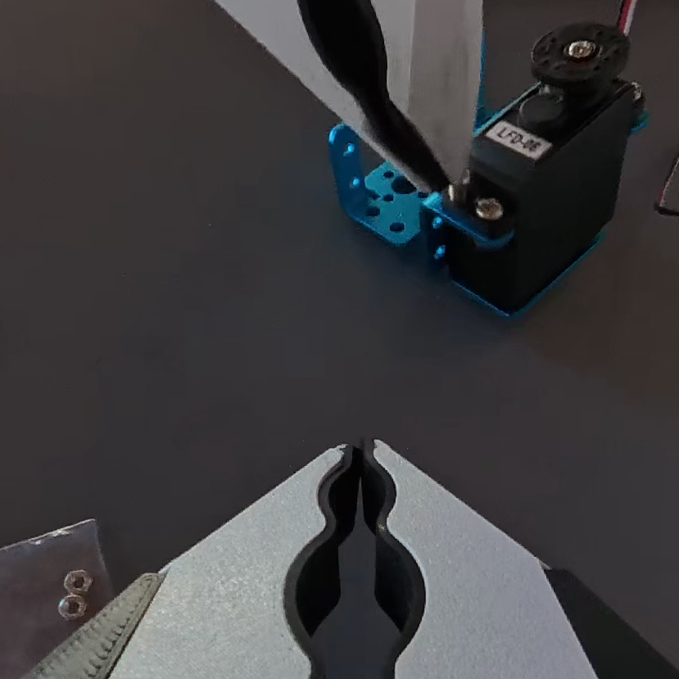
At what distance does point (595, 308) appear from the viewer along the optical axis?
20.0cm

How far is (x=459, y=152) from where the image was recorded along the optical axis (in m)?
0.153

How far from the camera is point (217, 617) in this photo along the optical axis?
0.270 ft

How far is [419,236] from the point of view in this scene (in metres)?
0.203

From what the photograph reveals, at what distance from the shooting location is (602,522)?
0.163m

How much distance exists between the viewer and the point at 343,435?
0.557 ft

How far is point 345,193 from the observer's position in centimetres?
20.1

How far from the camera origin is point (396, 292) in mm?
195
